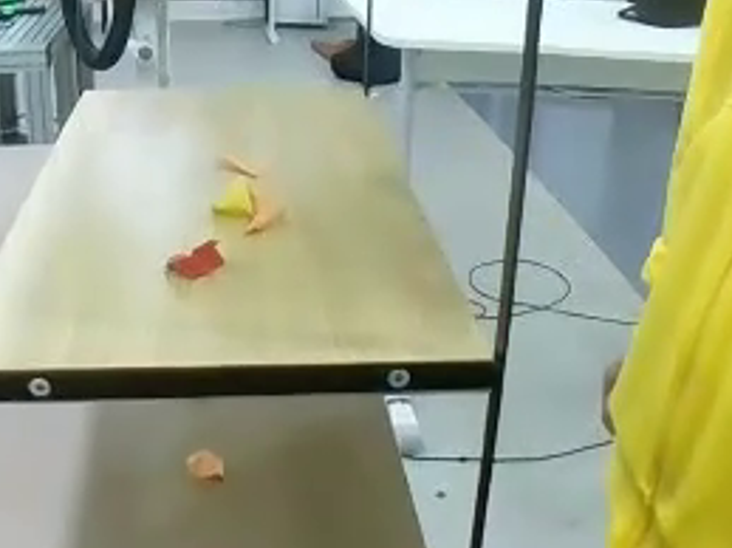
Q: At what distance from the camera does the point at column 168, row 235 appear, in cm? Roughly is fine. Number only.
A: 46
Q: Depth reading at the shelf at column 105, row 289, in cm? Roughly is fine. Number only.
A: 41
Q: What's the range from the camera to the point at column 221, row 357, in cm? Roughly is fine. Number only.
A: 36
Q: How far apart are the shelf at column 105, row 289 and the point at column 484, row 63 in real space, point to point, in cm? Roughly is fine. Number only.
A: 128
